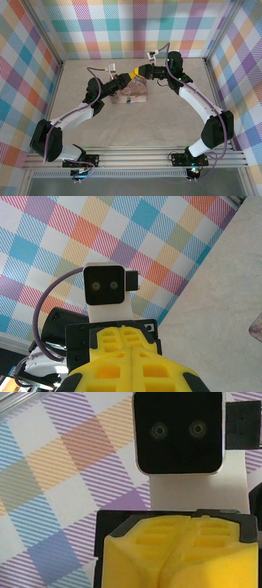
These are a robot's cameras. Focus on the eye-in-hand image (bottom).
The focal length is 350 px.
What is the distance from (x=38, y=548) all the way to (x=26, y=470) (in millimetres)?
167

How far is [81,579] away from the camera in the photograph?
0.718m

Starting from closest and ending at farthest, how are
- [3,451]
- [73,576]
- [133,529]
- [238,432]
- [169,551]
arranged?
[169,551], [133,529], [238,432], [73,576], [3,451]

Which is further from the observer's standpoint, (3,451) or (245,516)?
(3,451)

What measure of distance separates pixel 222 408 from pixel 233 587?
0.306 feet

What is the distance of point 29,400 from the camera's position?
0.781 meters

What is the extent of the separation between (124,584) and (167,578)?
17 millimetres

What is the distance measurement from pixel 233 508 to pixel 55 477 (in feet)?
2.046

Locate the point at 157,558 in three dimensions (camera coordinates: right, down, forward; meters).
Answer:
(0.008, 0.019, 0.097)

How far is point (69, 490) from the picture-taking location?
0.749 meters

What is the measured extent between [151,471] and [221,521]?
0.166 feet

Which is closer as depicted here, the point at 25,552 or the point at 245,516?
the point at 245,516

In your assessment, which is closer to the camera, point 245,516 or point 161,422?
point 245,516

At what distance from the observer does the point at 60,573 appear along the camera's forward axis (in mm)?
726

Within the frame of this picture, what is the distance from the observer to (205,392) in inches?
6.26

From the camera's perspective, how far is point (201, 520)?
135 mm

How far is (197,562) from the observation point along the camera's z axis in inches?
3.54

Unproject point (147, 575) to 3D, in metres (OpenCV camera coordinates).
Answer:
(0.004, 0.022, 0.088)

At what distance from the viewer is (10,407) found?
77.3cm

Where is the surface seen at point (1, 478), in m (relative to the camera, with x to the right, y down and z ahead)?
(-0.276, -0.022, 0.773)

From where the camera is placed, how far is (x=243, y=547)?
0.100 metres

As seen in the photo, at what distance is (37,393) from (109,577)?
735mm

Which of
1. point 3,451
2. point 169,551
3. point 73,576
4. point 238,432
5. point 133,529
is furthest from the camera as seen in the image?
point 3,451
